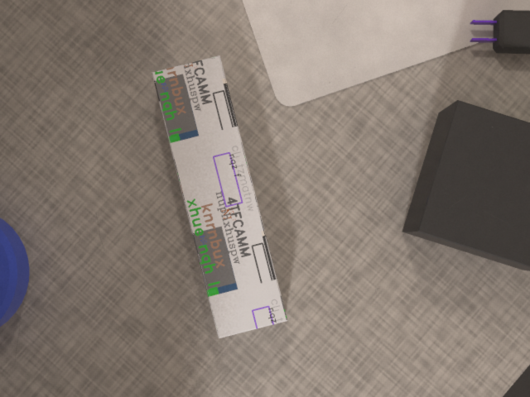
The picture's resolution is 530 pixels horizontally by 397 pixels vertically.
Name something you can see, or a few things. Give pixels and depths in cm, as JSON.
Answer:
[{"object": "box", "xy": [219, 197], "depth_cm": 51.2}]

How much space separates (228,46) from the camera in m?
0.556

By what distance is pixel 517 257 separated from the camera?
496 millimetres

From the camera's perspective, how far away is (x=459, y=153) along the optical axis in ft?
1.637

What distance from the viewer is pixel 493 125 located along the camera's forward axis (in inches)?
19.69

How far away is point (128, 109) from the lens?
1.817ft

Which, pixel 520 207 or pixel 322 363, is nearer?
pixel 520 207

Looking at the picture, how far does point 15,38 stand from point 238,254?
0.227 m

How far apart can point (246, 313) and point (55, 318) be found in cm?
14.2

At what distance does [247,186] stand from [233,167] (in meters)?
0.016

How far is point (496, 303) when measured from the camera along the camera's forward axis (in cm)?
54.9

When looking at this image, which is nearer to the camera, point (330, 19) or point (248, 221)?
point (248, 221)

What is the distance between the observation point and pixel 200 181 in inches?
20.18

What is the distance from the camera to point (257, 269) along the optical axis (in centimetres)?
51.0

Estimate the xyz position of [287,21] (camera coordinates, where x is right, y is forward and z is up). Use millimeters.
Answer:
(16, 555, 127)

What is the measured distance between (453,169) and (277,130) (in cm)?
12.9

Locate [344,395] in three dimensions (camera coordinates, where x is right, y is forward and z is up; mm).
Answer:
(56, 546, -139)

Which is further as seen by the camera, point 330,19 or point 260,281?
point 330,19
